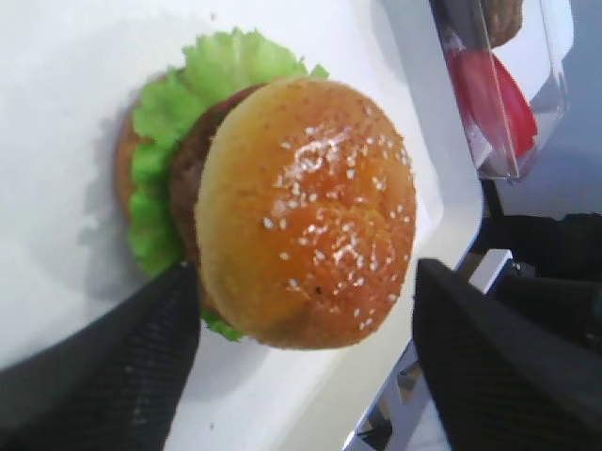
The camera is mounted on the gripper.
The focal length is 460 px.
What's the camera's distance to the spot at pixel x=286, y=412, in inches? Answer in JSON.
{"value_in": 8.7}
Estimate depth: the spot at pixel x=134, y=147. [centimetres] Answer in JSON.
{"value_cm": 14.7}
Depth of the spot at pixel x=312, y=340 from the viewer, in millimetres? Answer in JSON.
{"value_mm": 120}
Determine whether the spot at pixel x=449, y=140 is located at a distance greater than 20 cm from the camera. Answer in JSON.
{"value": true}
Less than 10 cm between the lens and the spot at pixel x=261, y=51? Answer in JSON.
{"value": false}
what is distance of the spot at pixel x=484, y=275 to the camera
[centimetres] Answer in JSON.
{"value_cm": 49.1}
